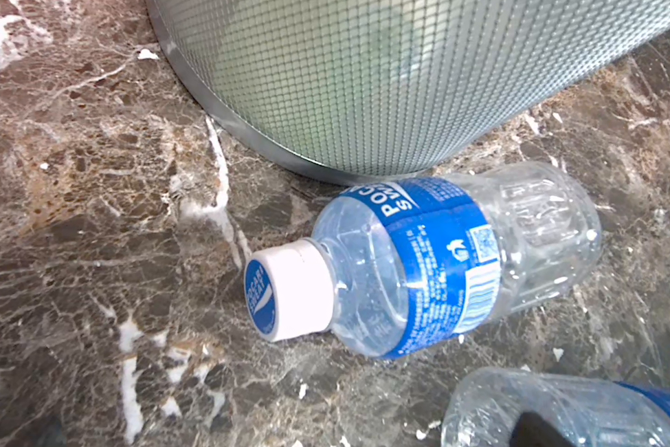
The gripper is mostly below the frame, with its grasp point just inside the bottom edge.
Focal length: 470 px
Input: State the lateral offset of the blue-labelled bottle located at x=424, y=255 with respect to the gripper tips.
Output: right by 2.0 in
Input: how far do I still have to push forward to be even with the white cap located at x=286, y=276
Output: about 2.5 in
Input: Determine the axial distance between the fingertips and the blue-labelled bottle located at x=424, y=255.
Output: about 2.8 in
